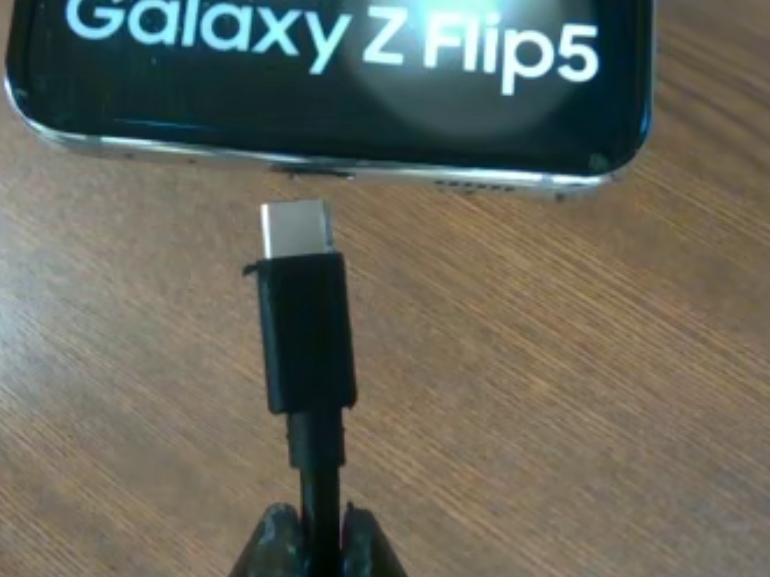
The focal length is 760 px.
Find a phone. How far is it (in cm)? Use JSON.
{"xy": [308, 12], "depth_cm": 8.4}
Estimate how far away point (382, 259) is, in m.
0.299
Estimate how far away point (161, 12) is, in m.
0.083
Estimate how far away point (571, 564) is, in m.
0.268
